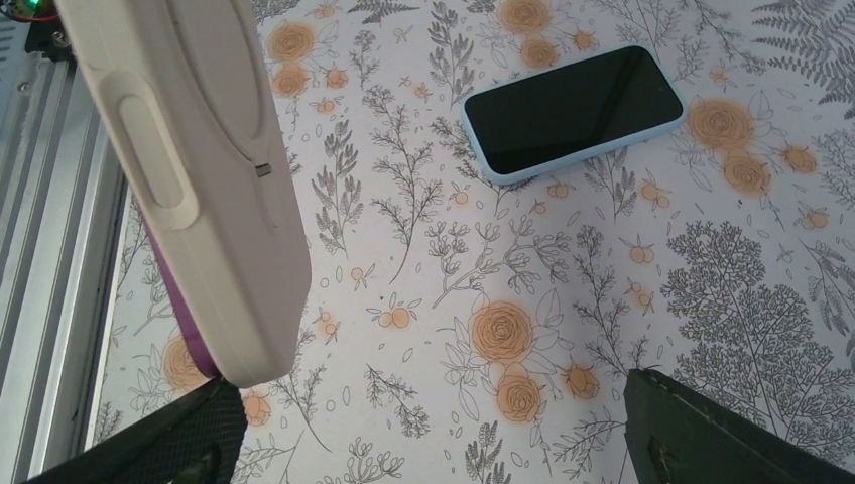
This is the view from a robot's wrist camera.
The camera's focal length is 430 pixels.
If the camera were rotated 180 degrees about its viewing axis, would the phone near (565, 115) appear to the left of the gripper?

yes

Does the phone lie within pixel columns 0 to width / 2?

no

